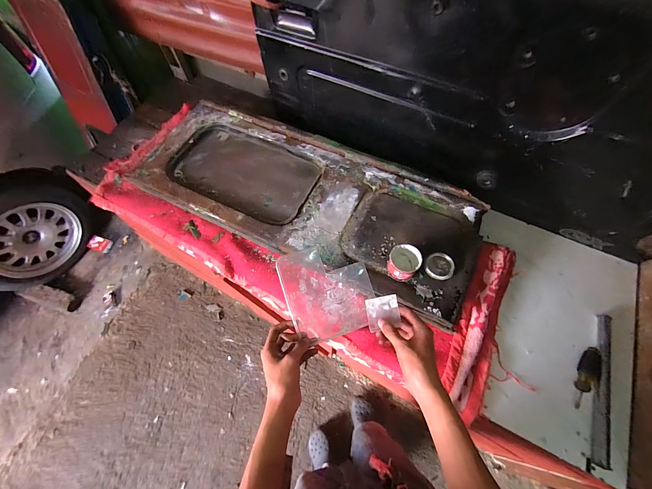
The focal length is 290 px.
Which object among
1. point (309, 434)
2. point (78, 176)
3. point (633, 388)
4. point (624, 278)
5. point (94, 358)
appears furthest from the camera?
point (94, 358)

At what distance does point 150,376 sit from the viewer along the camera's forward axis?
51.41 inches

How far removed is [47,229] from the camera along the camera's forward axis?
4.823 feet

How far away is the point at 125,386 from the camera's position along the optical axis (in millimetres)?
1289

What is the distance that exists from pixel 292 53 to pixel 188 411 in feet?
4.612

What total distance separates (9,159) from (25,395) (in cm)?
109.0

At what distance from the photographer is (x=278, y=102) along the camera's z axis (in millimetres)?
957

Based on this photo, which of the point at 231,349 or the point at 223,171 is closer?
the point at 223,171

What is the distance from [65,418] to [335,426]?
1.149 m

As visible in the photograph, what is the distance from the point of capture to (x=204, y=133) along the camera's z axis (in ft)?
3.111

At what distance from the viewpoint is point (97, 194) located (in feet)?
3.076

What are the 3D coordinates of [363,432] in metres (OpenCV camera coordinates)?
(0.097, 0.483, 0.745)

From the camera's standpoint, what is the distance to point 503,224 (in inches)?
33.22

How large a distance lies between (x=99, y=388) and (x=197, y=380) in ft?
1.437

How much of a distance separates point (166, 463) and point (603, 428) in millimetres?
1424

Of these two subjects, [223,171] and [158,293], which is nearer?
[223,171]

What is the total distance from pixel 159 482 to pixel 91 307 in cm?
92.4

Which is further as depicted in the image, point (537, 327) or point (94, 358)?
point (94, 358)

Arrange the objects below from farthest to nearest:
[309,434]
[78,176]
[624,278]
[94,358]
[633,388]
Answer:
[94,358], [309,434], [78,176], [624,278], [633,388]

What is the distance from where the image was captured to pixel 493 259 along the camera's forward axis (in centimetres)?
74.5

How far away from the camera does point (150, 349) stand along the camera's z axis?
1348mm

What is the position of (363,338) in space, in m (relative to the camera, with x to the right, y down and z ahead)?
(0.090, 0.225, 0.695)

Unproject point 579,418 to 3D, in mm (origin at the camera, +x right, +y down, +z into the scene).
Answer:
(550, 379, 628)
